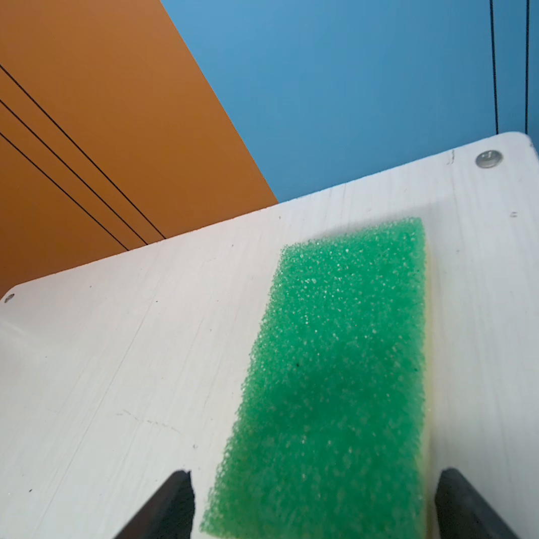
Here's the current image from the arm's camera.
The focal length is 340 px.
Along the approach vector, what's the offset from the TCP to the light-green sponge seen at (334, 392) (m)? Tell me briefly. The approach-axis offset between the TCP and the light-green sponge seen at (334, 392) is 0.024 m.
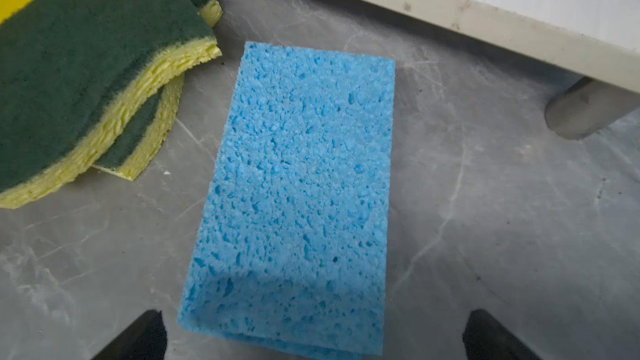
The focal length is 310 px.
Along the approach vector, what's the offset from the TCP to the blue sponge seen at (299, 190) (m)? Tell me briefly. The approach-axis offset between the TCP and the blue sponge seen at (299, 190) is 0.047 m.
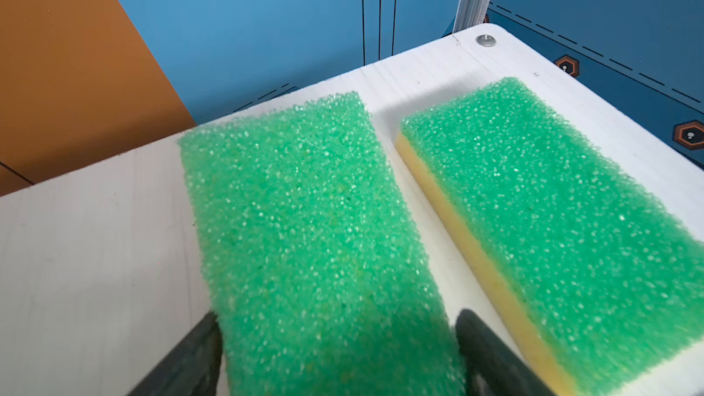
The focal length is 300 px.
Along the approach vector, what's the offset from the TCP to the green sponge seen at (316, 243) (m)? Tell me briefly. The approach-axis offset between the TCP and the green sponge seen at (316, 243) is 0.015 m.
